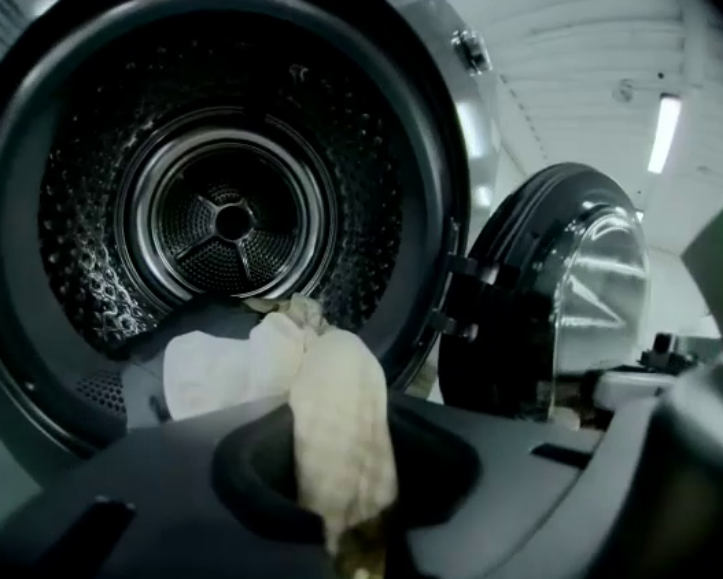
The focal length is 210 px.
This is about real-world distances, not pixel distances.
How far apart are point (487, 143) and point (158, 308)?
0.718 metres

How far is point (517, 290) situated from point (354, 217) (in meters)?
0.422

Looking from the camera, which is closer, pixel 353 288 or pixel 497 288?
pixel 497 288

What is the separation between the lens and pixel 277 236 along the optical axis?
21.75 inches

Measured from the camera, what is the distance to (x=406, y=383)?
9.97 inches

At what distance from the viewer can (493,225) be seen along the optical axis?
8.10 inches

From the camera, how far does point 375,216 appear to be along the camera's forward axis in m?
0.460

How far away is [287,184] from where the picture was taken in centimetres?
51.8

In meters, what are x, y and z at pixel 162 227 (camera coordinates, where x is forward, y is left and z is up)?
(0.368, 0.490, 0.158)

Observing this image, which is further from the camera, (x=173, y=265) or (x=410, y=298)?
(x=173, y=265)

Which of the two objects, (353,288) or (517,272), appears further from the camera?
(353,288)

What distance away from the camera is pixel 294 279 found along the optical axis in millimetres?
602

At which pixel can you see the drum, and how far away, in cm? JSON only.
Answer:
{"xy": [227, 220], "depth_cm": 45.7}

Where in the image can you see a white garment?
(206, 369)

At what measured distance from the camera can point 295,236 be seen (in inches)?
22.90

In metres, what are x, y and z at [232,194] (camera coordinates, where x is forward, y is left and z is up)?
(0.446, 0.329, 0.250)

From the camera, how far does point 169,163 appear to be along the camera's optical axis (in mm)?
325

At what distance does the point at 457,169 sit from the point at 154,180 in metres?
0.610

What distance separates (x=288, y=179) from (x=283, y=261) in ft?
0.784
